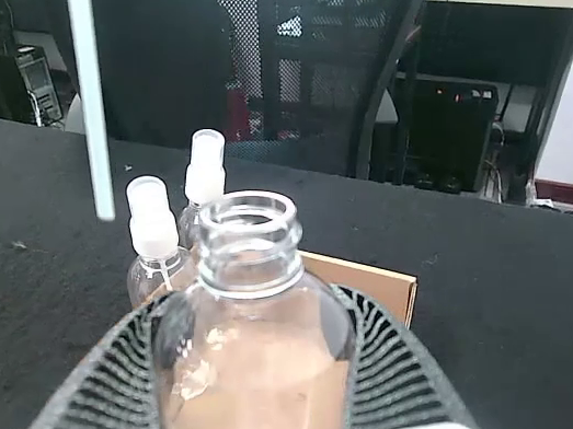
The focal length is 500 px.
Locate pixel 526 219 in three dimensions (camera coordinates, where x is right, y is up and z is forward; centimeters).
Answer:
(19.6, -0.4, 41.0)

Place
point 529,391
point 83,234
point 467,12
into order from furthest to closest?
point 467,12, point 83,234, point 529,391

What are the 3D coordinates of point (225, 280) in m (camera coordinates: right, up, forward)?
(-0.013, -0.014, 0.103)

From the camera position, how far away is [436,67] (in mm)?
1765

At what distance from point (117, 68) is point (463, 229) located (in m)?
0.44

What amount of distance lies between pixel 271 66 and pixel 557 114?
153.5 centimetres

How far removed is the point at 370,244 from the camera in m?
0.39

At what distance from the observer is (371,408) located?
0.09 m

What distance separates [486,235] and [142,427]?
1.187 ft

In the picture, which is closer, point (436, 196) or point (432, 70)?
point (436, 196)

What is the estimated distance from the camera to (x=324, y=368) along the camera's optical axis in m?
0.10

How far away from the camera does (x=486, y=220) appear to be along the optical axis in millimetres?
410

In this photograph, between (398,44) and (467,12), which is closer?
(398,44)

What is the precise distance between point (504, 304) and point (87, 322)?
28.3cm

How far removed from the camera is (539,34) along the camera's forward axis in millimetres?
1640

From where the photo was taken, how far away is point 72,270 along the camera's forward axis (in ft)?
1.25

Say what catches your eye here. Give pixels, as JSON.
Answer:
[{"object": "box", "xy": [373, 278]}]

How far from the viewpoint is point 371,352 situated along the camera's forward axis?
10.0 cm
